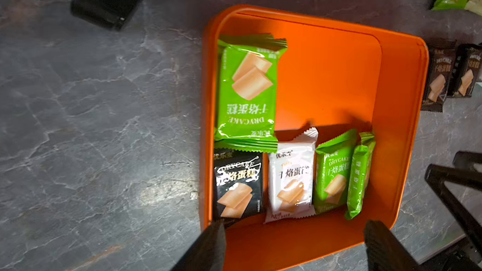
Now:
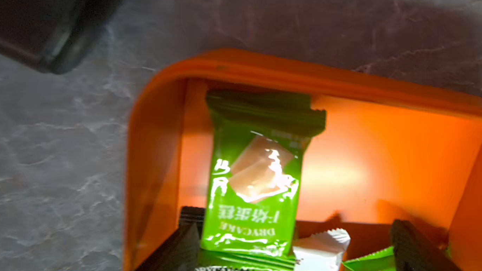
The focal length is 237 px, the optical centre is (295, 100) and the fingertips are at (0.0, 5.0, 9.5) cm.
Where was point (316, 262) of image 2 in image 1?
[300, 150]
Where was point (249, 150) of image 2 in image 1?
[244, 63]
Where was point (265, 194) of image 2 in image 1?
[256, 92]
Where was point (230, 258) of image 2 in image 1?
[237, 143]
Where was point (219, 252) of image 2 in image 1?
[229, 140]
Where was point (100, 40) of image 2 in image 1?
[137, 9]
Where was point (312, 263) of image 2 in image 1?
[297, 151]
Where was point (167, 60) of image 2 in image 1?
[187, 22]
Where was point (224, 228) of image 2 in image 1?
[231, 121]
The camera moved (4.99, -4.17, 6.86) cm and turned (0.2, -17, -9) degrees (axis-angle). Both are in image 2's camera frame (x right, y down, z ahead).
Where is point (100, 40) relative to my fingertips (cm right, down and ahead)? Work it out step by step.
Match in image 1: (137, 9)
Lens distortion: small
Corrected for the turn = (137, 9) rotated by (-0.2, 17, 9) degrees = (237, 6)
Disparity in x = 237 − 100 = 137 px
Pixels from centre = 237 − 295 = -58 px
Depth = (focal length × move right − pixels from centre × move ahead) ÷ disparity = (237 × 4.99 − (-58) × 6.86) ÷ 137 = (1182.63 − (-397.88)) ÷ 137 = 1580.51 ÷ 137 = 11.5 cm
Right of the camera ≈ -9.5 cm
Down from the camera ≈ -2.7 cm
Offset = (right, down, depth) − fingertips = (-9.5, -2.7, 11.5) − (0.0, 5.0, 9.5) = (-9.5, -7.7, 2.0) cm
Between the fingers? no
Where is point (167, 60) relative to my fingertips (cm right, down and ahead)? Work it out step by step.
Match in image 1: (187, 22)
Lens distortion: small
Corrected for the turn = (187, 22) rotated by (-0.2, 17, 9) degrees = (276, 19)
Disparity in x = 276 − 167 = 109 px
Pixels from centre = 276 − 295 = -19 px
Depth = (focal length × move right − pixels from centre × move ahead) ÷ disparity = (237 × 4.99 − (-19) × 6.86) ÷ 109 = (1182.63 − (-130.34)) ÷ 109 = 1312.97 ÷ 109 = 12.0 cm
Right of the camera = (x − centre x) × depth ÷ focal length = (167 − 295) × 12.0 ÷ 237 = -6.5 cm
Down from the camera = (y − centre y) × depth ÷ focal length = (60 − 100) × 12.0 ÷ 237 = -2.0 cm
Offset = (right, down, depth) − fingertips = (-6.5, -2.0, 12.0) − (0.0, 5.0, 9.5) = (-6.5, -7.0, 2.5) cm
Between the fingers? no
